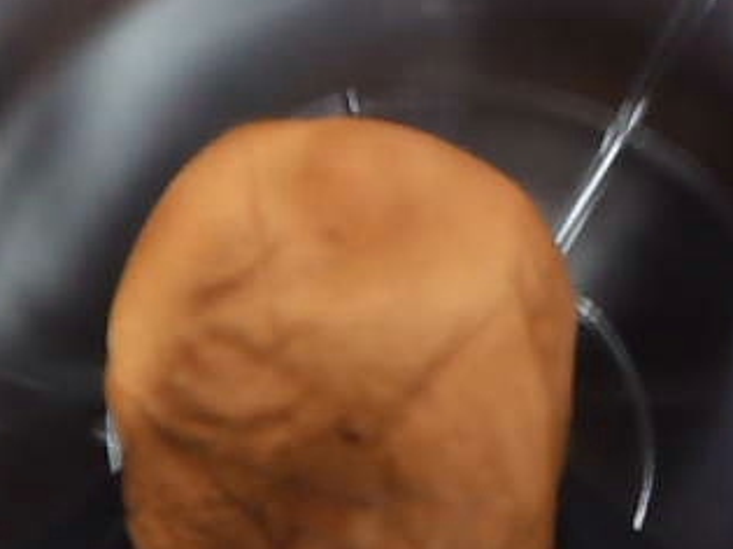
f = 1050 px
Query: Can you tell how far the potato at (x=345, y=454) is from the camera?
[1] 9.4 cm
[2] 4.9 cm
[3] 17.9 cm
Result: 1
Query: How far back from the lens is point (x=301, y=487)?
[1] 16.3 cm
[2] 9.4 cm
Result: 2
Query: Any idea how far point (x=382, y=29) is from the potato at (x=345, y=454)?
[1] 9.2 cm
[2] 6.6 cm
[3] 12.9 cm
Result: 2
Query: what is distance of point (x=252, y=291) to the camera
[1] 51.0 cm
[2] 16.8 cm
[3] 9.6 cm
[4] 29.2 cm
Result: 3
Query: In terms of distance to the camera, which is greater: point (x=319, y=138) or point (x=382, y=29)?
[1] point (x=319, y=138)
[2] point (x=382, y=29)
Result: 2
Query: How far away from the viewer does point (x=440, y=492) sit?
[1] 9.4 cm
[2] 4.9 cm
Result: 1
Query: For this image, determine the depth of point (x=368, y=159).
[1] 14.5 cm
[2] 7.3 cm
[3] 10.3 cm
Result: 3
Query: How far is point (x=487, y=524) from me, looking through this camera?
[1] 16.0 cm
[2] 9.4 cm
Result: 2
